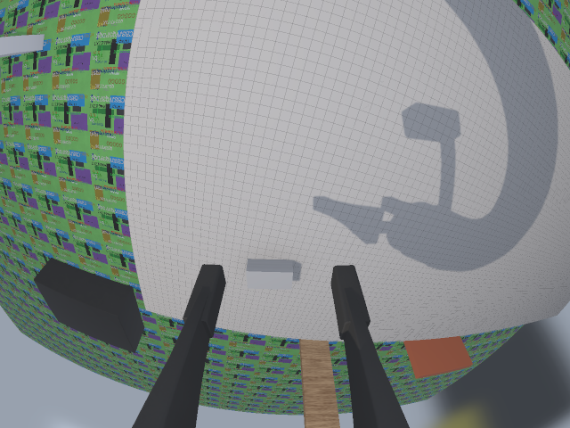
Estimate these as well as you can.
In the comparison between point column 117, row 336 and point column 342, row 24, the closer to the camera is point column 342, row 24.
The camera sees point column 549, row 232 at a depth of 0.298m.
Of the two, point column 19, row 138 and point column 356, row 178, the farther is point column 19, row 138.
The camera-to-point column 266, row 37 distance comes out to 0.172m.
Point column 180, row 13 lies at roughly 0.154m from the camera.
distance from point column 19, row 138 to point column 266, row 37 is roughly 1.917m
